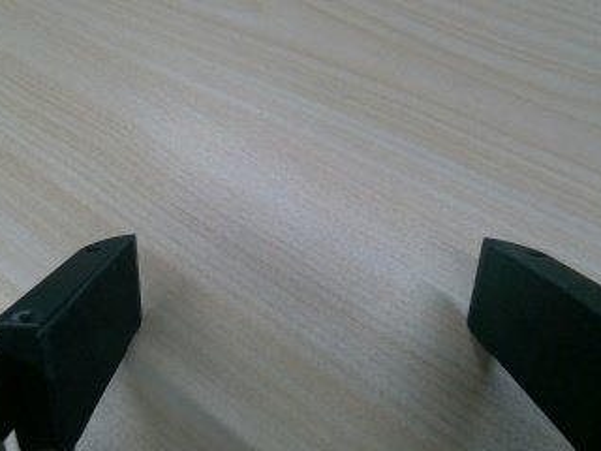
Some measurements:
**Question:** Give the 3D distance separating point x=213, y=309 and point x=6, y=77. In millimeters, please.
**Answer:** ~127 mm

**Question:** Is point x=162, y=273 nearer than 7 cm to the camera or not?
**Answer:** no

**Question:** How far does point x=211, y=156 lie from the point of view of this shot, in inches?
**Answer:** ~5.5 in

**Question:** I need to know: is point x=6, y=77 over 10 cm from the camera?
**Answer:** yes

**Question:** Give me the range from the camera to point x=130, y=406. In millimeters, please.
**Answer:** ~103 mm

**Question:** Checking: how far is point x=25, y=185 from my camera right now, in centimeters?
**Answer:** ~13.0 cm

